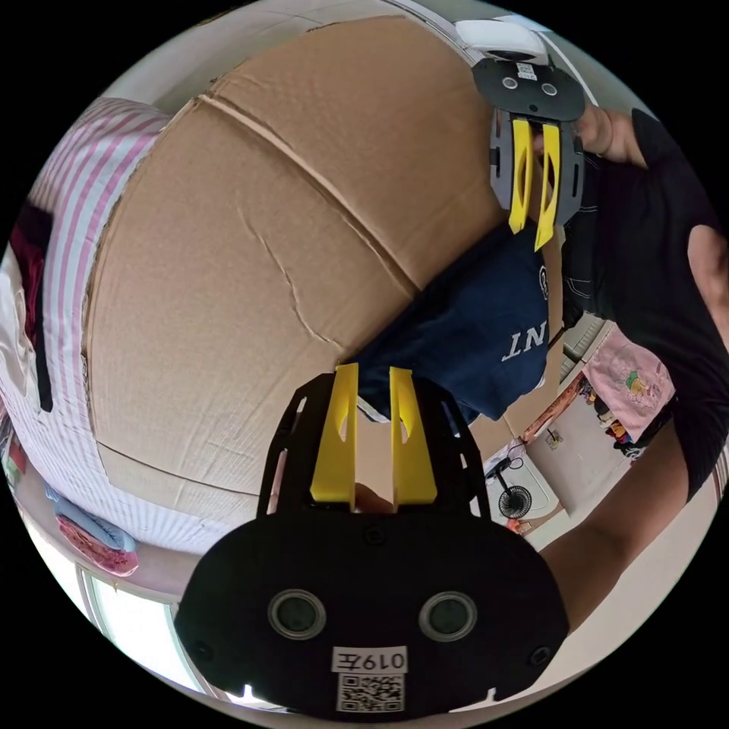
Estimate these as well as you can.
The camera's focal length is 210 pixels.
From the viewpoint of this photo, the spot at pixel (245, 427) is 23.8 cm away.
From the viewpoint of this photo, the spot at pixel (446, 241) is 17.6 cm away.
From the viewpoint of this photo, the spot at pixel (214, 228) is 11.0 cm away.
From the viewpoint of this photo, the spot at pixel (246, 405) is 21.7 cm away.
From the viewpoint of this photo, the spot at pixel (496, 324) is 20.6 cm away.
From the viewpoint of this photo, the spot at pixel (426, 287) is 19.8 cm away.
